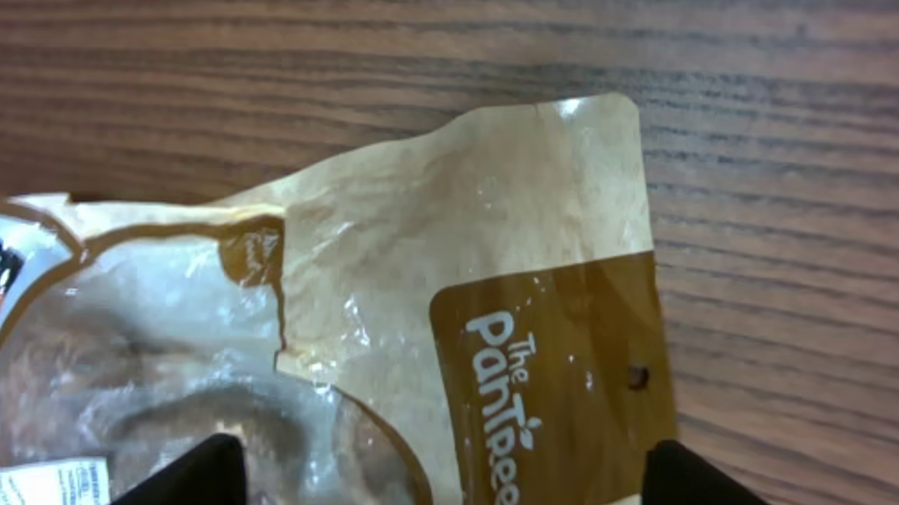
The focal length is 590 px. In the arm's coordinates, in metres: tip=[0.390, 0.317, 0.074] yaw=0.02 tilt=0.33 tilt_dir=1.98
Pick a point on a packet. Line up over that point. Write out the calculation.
Packet: at (385, 316)
Going straight down, the gripper lands at: (486, 340)
Offset right in the picture ≈ -0.026 m
Offset up in the picture ≈ 0.010 m
Picture right, in the arm's axes = (cos(yaw), sin(yaw)) = (cos(0.02), sin(0.02)) = (1.000, 0.020)
Picture up, in the arm's axes = (-sin(yaw), cos(yaw)) = (-0.020, 1.000)
Move = offset right × picture right + offset up × picture up = -0.026 × (1.000, 0.020) + 0.010 × (-0.020, 1.000) = (-0.026, 0.009) m
New position = tip + move = (0.390, 0.317) + (-0.026, 0.009) = (0.364, 0.326) m
Distance to move = √((-0.026)² + 0.009²) = 0.028 m
Already lined up (within 0.02 m)? 0.028 ≥ 0.02, so no
